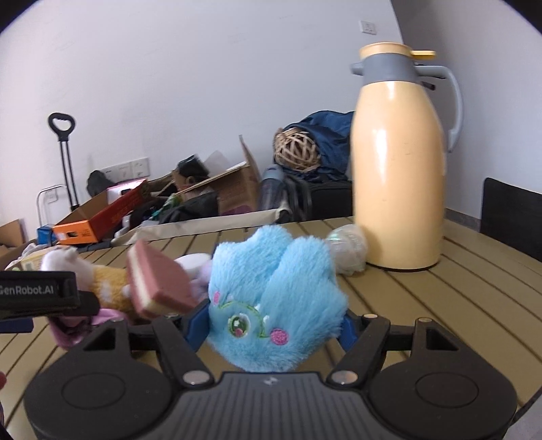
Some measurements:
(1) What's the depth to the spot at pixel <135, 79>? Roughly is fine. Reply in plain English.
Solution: Along the camera's viewing axis, the spot at pixel <135, 79> is 87cm out.
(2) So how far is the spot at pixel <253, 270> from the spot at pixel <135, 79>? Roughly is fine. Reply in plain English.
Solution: The vector from the spot at pixel <253, 270> to the spot at pixel <135, 79> has a length of 127cm.
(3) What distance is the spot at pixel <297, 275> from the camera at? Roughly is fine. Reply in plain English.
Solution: From where the picture was taken, the spot at pixel <297, 275> is about 12cm away.
